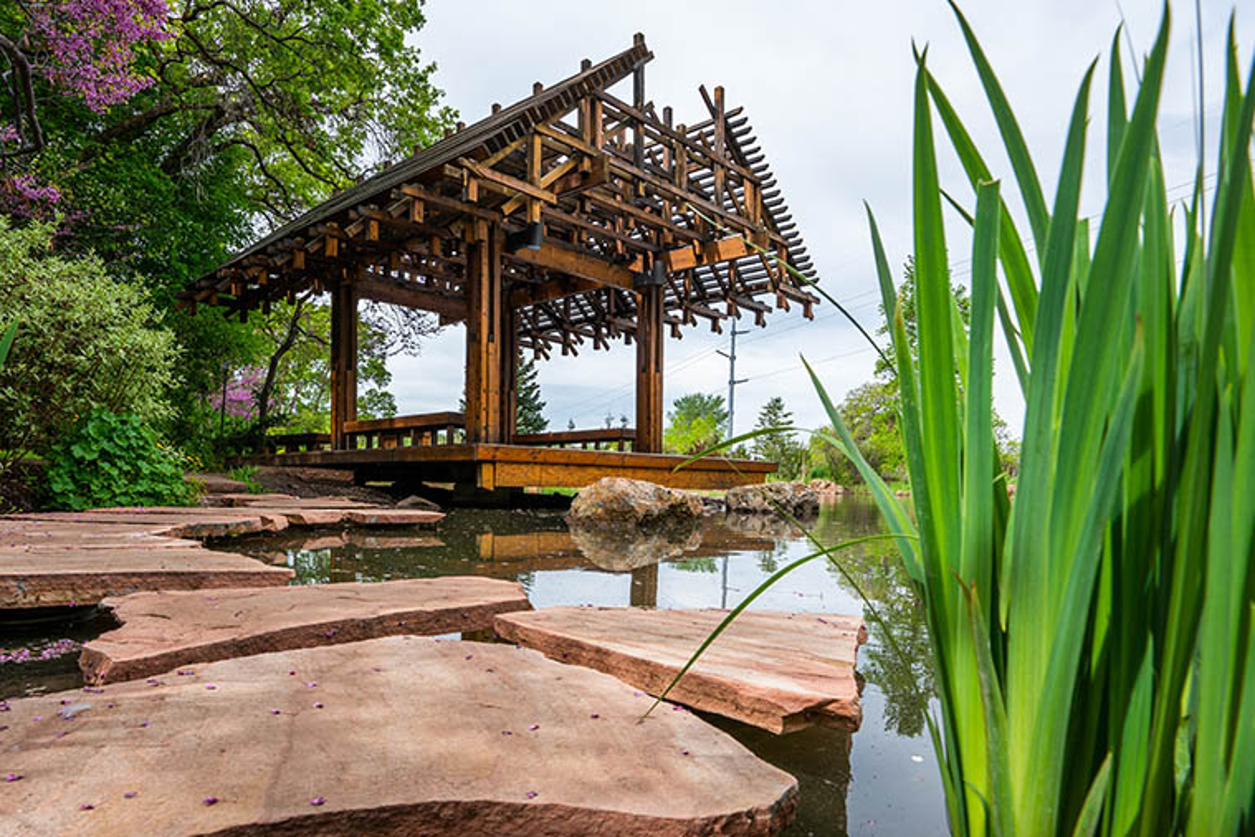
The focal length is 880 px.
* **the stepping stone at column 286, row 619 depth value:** 203.8 centimetres
